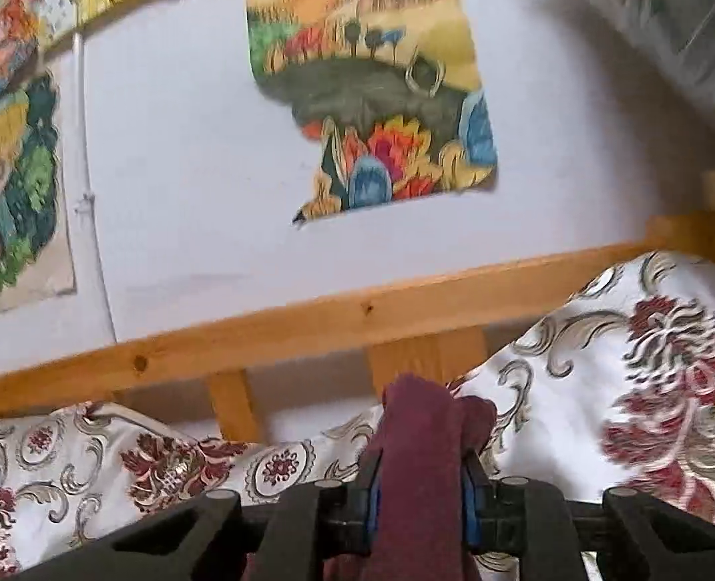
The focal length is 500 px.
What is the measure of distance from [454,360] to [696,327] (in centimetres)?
25.1

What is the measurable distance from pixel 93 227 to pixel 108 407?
9.77 inches

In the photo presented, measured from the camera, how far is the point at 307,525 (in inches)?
2.88

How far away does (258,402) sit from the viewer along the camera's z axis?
0.550m

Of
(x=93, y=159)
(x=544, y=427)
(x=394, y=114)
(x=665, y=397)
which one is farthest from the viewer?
(x=93, y=159)

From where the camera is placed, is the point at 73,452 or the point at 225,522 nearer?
the point at 225,522

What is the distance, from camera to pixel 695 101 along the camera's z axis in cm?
32.7

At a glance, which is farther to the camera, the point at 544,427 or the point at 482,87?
the point at 482,87

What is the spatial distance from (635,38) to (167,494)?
0.646m

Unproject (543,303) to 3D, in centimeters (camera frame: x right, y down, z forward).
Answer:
(18.0, 1.1, 46.1)

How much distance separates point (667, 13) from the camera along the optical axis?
0.902 feet

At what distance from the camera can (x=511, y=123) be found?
0.522 meters

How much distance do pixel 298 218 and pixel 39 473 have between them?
1.418ft

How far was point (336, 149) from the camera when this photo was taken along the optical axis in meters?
0.561

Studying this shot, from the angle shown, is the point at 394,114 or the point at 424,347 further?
the point at 394,114

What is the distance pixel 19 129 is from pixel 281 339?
1.944 feet

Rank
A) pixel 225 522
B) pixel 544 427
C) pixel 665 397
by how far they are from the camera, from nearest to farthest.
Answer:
pixel 225 522 < pixel 665 397 < pixel 544 427

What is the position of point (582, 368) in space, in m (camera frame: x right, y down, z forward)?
(0.160, 0.054, 0.325)

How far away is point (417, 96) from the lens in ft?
1.763

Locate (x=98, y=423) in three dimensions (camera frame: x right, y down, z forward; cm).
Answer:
(-32.3, 15.1, 53.6)

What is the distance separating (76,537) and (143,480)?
0.345 ft

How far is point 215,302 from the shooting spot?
600 millimetres

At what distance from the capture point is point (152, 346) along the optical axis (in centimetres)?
54.7
